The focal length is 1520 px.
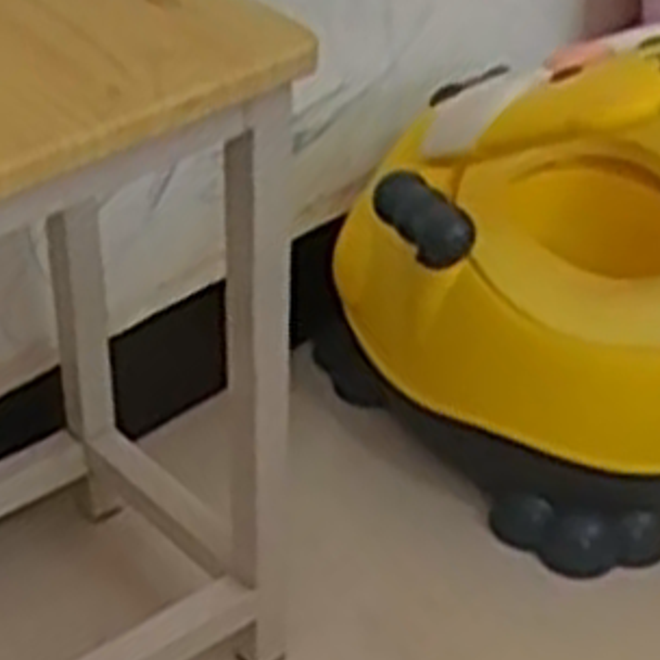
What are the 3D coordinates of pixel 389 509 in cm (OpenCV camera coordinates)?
(4.5, 13.4, 114.2)

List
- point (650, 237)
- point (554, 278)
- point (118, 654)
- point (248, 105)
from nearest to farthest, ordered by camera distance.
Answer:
point (248, 105)
point (118, 654)
point (554, 278)
point (650, 237)

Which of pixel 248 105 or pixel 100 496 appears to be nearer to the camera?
pixel 248 105

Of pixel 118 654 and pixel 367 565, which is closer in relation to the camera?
pixel 118 654

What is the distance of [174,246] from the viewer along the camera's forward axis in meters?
1.082

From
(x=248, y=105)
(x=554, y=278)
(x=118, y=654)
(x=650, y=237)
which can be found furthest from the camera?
(x=650, y=237)

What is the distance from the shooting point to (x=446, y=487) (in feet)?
3.722

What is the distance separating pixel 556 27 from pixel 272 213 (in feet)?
2.067

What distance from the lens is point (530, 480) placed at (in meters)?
1.093

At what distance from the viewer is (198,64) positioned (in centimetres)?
69.8

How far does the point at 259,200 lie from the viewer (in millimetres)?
766

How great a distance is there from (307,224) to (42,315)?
0.867 ft

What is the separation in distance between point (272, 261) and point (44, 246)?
0.789 ft

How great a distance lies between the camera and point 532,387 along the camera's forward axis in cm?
106.4

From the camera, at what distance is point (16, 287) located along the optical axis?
100.3cm

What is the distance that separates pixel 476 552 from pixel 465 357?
148 millimetres

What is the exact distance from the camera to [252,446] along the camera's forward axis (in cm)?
86.0

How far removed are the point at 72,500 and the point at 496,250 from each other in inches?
13.25

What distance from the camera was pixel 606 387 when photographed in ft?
3.431

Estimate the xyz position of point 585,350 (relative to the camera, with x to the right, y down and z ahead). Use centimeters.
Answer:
(16.9, 1.5, 104.1)

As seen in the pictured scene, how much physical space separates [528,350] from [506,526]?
13.7cm

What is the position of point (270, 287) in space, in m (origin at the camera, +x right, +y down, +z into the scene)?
(-0.031, -0.022, 0.805)

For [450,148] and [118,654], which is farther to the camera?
[450,148]
